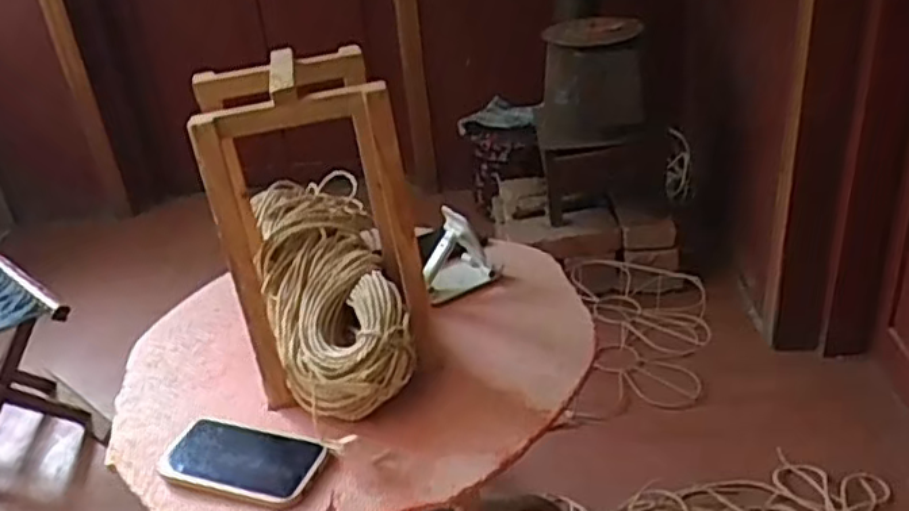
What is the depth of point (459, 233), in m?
1.002
